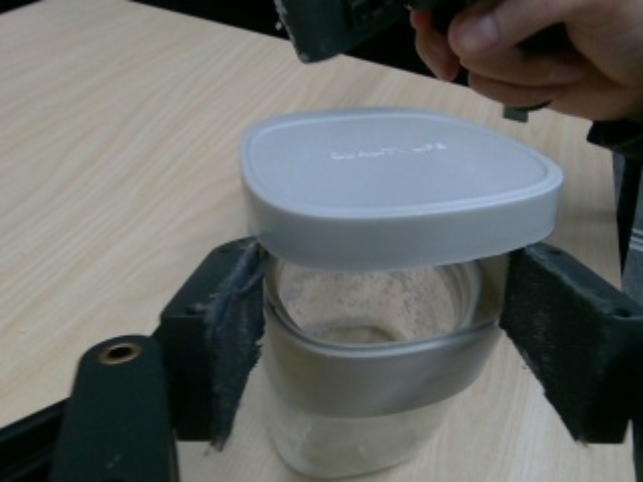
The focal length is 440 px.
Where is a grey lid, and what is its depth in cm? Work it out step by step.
Location: (388, 187)
Edge pixels: (244, 189), (557, 189)
Apparent span = 557 - 244 = 313 px
Physical span ≈ 6.4 cm
Distance = focal length · physical span / apparent span = 440 · 6.4 / 313 = 9.0 cm
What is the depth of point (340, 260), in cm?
8.0
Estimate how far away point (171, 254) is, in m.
0.25
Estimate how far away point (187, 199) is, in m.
0.28
